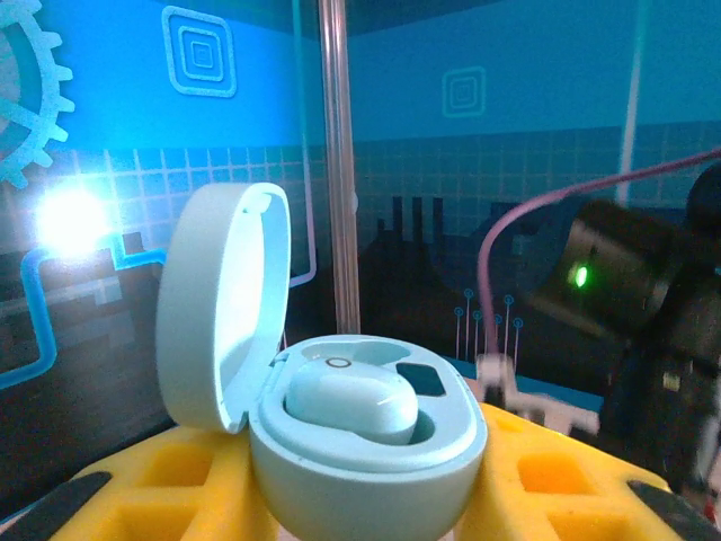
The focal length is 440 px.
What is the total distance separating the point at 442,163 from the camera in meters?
0.770

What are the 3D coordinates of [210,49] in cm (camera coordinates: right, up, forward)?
(-22.5, 33.1, 65.2)

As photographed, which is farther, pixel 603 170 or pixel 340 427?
pixel 603 170

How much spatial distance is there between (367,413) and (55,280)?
591 millimetres

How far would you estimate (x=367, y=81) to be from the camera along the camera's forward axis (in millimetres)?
820

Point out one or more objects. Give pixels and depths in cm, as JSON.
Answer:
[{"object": "socket", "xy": [383, 352], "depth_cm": 10.0}, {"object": "case", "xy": [361, 451], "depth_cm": 5.8}]

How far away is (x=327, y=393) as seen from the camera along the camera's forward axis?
0.222 feet

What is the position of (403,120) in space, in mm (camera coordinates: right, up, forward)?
(79, 271, 794)

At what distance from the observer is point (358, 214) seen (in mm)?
902

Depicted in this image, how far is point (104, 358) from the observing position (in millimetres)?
582

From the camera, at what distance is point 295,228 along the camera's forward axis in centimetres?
83.4

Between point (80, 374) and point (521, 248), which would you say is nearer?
point (80, 374)

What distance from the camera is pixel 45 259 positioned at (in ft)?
1.691

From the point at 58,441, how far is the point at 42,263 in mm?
227

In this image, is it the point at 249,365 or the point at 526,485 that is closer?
the point at 526,485

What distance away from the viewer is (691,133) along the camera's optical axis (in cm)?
55.7

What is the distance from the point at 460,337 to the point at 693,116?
48.4 cm

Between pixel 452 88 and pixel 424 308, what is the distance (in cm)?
40.1
